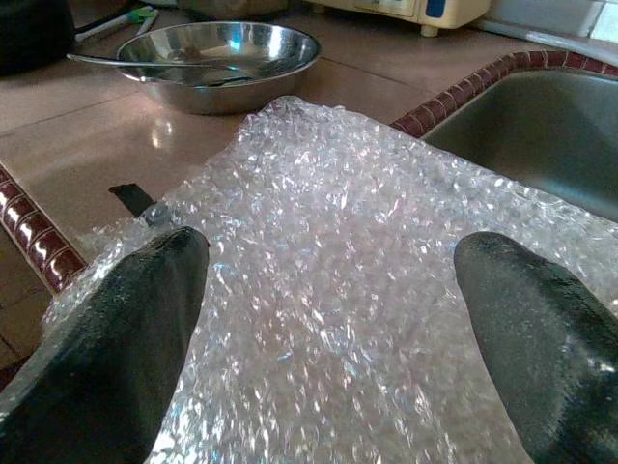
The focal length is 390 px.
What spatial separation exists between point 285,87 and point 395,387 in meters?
0.234

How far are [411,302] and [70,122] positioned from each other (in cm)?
27.9

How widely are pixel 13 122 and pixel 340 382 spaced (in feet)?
1.012

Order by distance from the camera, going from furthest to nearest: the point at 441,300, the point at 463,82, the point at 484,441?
1. the point at 463,82
2. the point at 441,300
3. the point at 484,441

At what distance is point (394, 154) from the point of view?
0.189 meters

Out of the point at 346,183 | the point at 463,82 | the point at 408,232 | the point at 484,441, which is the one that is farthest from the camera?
the point at 463,82

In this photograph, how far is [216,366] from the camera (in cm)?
12.1

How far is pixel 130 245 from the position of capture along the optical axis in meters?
0.165

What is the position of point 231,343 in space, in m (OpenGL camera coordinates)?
(-0.025, -0.038, -0.126)

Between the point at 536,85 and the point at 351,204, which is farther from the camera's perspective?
the point at 536,85

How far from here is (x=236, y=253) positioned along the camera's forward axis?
0.152 metres

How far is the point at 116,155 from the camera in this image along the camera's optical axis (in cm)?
24.7

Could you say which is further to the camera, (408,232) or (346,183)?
(346,183)

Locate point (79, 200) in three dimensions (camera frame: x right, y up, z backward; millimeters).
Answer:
(-126, 15, -212)

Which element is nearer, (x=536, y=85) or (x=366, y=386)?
(x=366, y=386)

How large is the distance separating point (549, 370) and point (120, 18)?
0.536 m

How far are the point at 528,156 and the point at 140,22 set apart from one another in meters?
0.484

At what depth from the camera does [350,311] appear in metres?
0.131

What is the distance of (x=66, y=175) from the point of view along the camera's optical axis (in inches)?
9.08

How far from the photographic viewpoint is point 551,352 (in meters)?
0.063

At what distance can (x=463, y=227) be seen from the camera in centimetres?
15.2

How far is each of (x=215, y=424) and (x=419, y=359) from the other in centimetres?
6.3

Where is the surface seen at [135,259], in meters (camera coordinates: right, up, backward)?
(-0.034, -0.006, -0.076)
